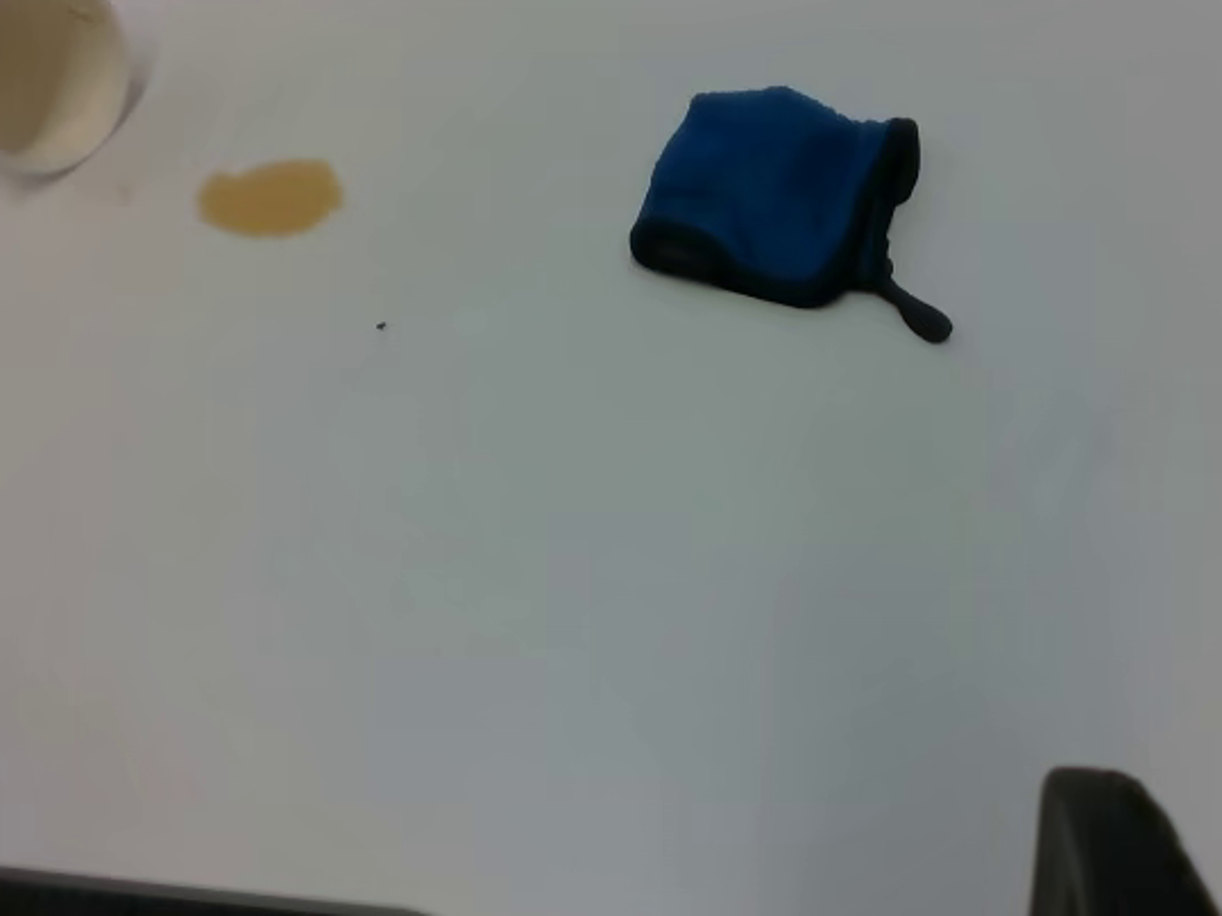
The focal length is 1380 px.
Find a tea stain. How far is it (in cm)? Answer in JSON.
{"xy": [273, 200], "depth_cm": 64.0}
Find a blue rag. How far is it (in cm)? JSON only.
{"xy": [771, 230], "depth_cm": 61.6}
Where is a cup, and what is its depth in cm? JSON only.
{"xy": [46, 69], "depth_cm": 65.7}
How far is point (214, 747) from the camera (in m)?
0.493
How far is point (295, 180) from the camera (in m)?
0.648
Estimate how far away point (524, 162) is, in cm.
65.4
